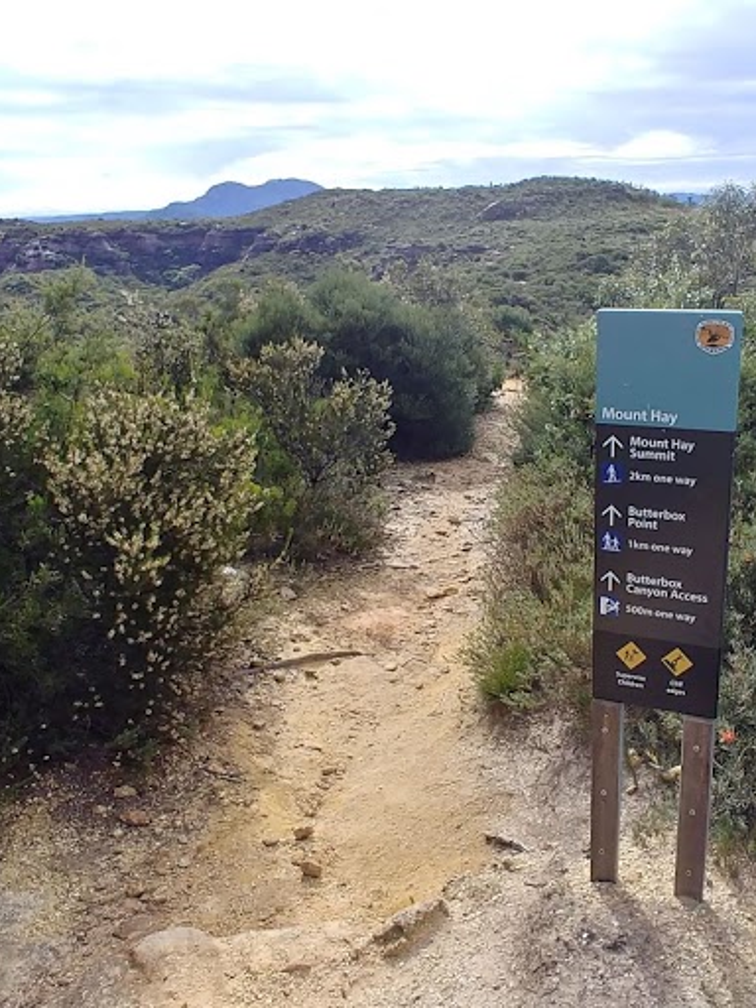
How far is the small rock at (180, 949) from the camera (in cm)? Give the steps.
Endpoints: (132, 962), (212, 935)
Physical span ~ 35.3 cm
Span in the image = sqrt((212 - 132)**2 + (962 - 935)**2) = 84 px
Focal length ~ 920 px
Distance = focal length * physical span / span in the image = 920 * 35.3 / 84 = 386.6 cm
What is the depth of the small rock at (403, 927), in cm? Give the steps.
Endpoints: (372, 948), (446, 902)
Physical span ~ 35.7 cm
Span in the image = sqrt((446 - 372)**2 + (948 - 902)**2) = 87 px
Distance = focal length * physical span / span in the image = 920 * 35.7 / 87 = 377.5 cm
